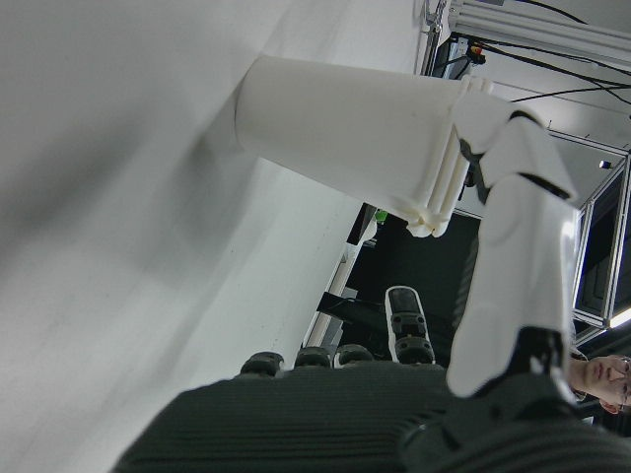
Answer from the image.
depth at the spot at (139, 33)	15.6 cm
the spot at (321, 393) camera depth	9.7 cm
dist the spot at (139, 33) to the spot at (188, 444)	13.5 cm
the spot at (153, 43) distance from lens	16.4 cm
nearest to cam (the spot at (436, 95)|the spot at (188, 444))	the spot at (188, 444)
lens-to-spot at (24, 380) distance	15.8 cm
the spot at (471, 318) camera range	8.6 cm
